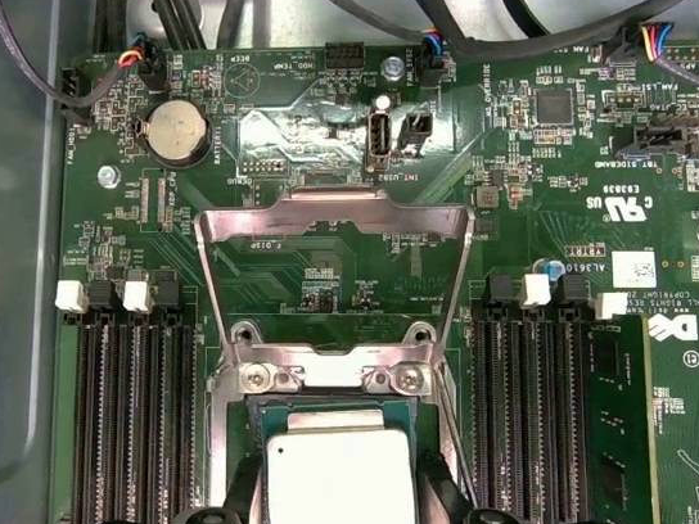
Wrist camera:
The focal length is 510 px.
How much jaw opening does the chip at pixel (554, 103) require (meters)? 0.012
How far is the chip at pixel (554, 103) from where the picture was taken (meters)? 0.164
